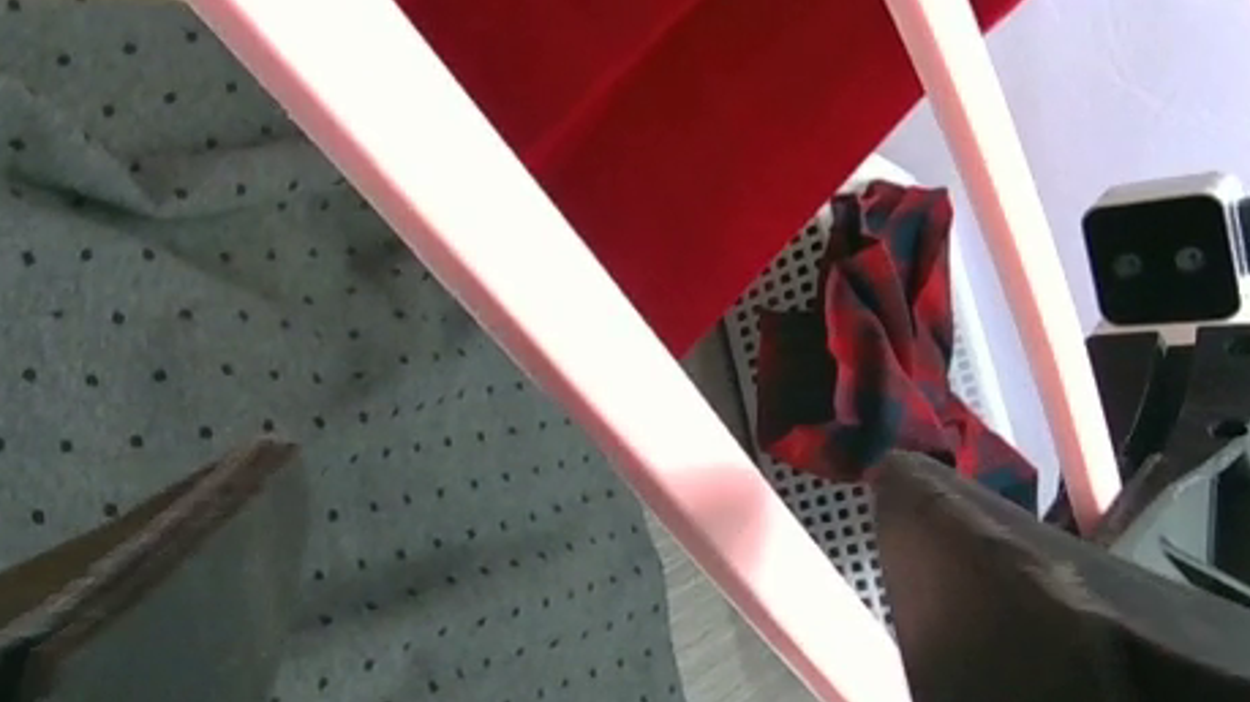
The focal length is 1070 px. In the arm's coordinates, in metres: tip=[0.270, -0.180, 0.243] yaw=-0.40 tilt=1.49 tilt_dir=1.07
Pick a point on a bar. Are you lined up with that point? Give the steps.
Bar: at (415, 202)
Going straight down, the gripper lands at: (585, 474)
Error right in the image ≈ -0.049 m
Error up in the image ≈ 0.009 m
Image right, in the arm's axes = (cos(yaw), sin(yaw)) = (cos(-0.40), sin(-0.40)) = (0.921, -0.389)
Image up, in the arm's axes = (-sin(yaw), cos(yaw)) = (0.389, 0.921)
Move = error right × image right + error up × image up = -0.049 × (0.921, -0.389) + 0.009 × (0.389, 0.921) = (-0.042, 0.027) m
Goal = tip + move = (0.270, -0.180) + (-0.042, 0.027) = (0.228, -0.153) m
Length of the move = √((-0.042)² + 0.027²) = 0.050 m
Lined up (within 0.02 m)? 0.050 ≥ 0.02, so no
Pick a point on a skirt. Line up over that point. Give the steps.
Skirt: at (145, 284)
Going straight down, the gripper lands at: (585, 474)
Error right in the image ≈ 0.023 m, ignoring height (the point only appears left of the landing spot because of the viewpoint)
Error up in the image ≈ 0.133 m
Image right, in the arm's axes = (cos(yaw), sin(yaw)) = (cos(-0.40), sin(-0.40)) = (0.921, -0.389)
Image up, in the arm's axes = (-sin(yaw), cos(yaw)) = (0.389, 0.921)
Move = error right × image right + error up × image up = 0.023 × (0.921, -0.389) + 0.133 × (0.389, 0.921) = (0.073, 0.114) m
Goal = tip + move = (0.270, -0.180) + (0.073, 0.114) = (0.343, -0.066) m
Length of the move = √(0.073² + 0.114²) = 0.135 m
Lined up to begin with (within 0.02 m)? 0.135 ≥ 0.02, so no
